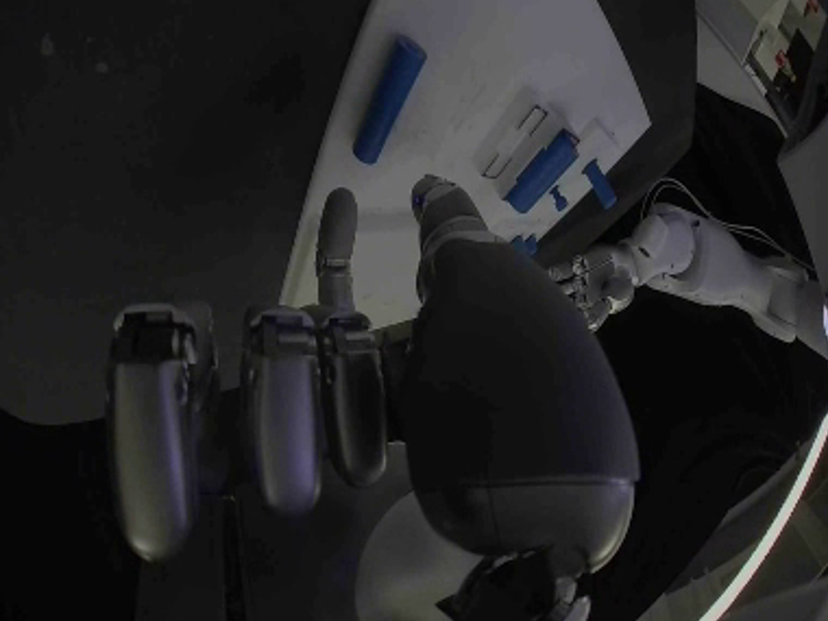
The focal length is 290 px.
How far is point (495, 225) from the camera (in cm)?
30.1
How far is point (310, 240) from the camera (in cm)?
18.6
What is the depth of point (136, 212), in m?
0.116
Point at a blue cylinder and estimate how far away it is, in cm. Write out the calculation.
Location: (404, 64)
Edge pixels: (365, 163), (413, 41)
Span in pixels = √((413 − 365)² + (163 − 41)²) = 131 px
Actual span ≈ 5.0 cm
Distance = focal length × actual span ÷ span in pixels = 290 × 5.0 ÷ 131 = 11.1 cm
